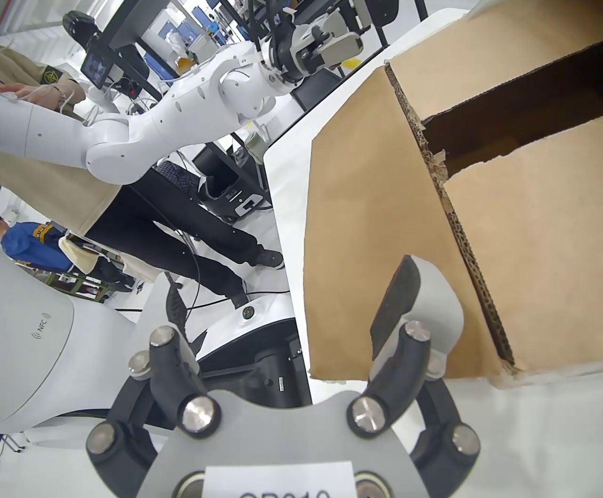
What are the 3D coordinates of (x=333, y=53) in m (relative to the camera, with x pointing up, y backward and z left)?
(0.229, -0.249, -0.047)

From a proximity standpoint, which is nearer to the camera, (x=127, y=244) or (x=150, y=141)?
(x=150, y=141)

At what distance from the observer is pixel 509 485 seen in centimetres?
16.7

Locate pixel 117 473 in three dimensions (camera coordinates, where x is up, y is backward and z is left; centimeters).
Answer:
(-6.3, -6.2, 5.0)

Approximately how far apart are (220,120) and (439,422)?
475 mm

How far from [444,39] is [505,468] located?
398 mm

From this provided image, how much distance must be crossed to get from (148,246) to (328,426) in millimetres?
1061

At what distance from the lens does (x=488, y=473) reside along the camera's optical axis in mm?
180

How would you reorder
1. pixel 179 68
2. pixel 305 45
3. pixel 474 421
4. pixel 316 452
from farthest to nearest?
1. pixel 179 68
2. pixel 305 45
3. pixel 474 421
4. pixel 316 452

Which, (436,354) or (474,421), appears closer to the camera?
(436,354)

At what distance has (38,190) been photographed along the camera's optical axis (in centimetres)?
61.4

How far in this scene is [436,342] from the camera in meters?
0.08

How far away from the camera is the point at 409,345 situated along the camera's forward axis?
70 mm

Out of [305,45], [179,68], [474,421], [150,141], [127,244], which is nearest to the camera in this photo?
[474,421]

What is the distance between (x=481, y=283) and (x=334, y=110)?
60.3cm

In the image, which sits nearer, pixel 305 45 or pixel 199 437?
pixel 199 437

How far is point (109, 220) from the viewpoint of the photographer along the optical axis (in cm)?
80.6

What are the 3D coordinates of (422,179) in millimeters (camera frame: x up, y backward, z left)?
(51, -157, -91)

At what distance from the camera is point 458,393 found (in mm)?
217

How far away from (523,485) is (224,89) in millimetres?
586

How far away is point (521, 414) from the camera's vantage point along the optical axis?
7.22 inches

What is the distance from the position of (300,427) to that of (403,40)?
809 mm

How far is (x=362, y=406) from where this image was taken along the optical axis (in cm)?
6.2
